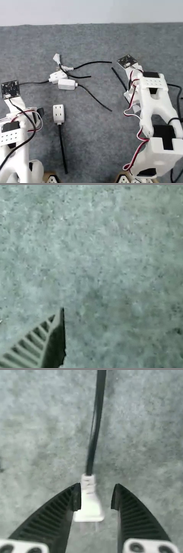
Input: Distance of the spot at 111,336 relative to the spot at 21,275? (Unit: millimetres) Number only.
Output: 54
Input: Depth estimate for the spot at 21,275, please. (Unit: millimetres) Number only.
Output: 157
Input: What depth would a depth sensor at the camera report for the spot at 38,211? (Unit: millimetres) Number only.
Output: 161
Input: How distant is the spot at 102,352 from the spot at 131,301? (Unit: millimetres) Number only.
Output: 29
